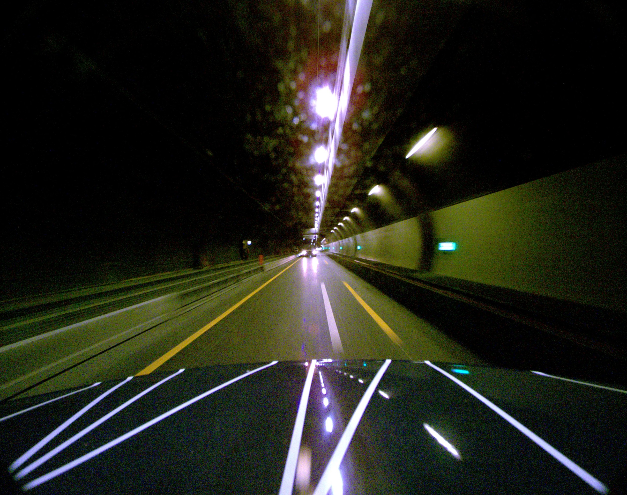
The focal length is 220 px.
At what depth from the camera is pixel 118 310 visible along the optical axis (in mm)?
6606

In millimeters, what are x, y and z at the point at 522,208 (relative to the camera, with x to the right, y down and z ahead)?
(5788, -1161, 6138)

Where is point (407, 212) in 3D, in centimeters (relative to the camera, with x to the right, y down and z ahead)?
(543, -220, 1286)

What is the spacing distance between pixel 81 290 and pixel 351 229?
26582mm

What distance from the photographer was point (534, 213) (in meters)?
5.83

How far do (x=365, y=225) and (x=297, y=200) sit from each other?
1064cm

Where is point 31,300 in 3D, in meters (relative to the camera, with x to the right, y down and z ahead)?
(-10.36, 1.84, 8.05)

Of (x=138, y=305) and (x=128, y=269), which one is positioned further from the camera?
(x=128, y=269)

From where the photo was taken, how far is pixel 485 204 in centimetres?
732

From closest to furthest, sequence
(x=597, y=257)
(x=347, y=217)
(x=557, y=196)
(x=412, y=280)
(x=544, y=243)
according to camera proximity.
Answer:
(x=597, y=257) → (x=557, y=196) → (x=544, y=243) → (x=412, y=280) → (x=347, y=217)

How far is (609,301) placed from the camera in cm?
432

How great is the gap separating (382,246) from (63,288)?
19.5 m

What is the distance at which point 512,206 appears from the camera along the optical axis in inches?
253

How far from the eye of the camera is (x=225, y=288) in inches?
382

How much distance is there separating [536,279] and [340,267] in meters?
12.9

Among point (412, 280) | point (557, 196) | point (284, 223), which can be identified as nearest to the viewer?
point (557, 196)

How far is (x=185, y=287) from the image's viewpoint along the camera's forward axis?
10.4m

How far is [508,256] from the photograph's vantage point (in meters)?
6.74

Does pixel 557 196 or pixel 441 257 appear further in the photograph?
pixel 441 257

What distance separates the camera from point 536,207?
5771 millimetres

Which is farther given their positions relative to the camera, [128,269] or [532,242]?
[128,269]

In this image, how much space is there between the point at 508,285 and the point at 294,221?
47198 mm

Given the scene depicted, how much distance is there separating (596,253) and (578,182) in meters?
1.54
